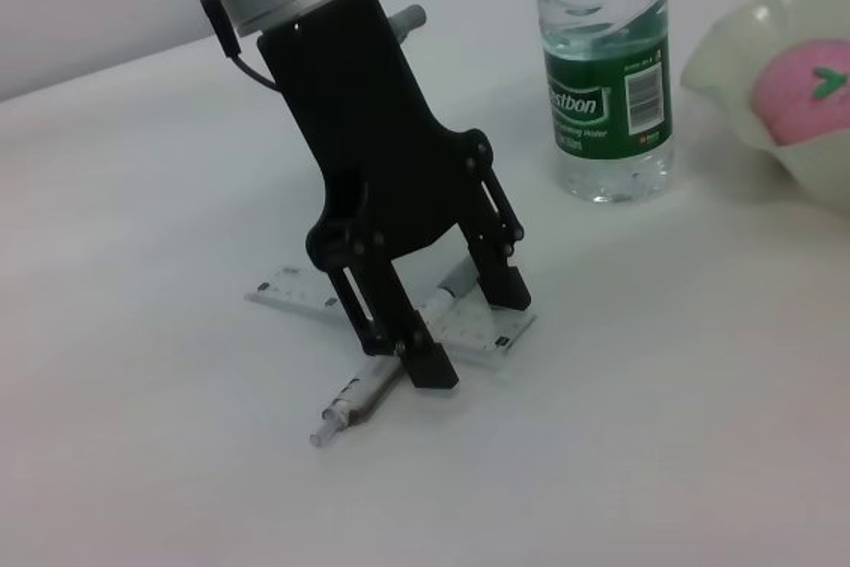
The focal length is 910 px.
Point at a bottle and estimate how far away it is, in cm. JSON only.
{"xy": [607, 71], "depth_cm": 42.2}
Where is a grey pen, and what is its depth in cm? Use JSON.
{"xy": [369, 394], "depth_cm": 36.8}
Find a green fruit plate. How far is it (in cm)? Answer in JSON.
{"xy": [736, 71], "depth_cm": 47.3}
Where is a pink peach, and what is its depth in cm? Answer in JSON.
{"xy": [819, 93], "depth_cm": 42.2}
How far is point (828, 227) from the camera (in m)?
0.416
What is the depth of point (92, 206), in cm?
57.9
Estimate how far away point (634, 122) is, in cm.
43.6
